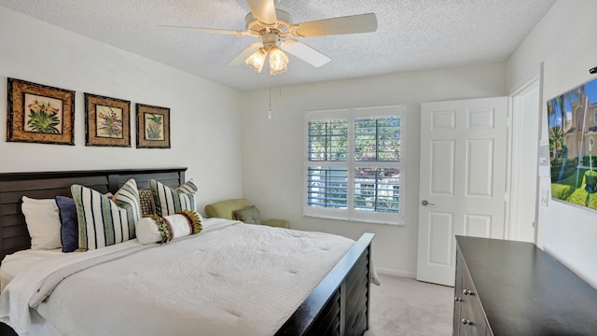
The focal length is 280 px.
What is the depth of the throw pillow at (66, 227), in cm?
198.1
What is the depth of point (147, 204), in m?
2.584
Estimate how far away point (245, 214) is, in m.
3.928
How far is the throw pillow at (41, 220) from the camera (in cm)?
199.5
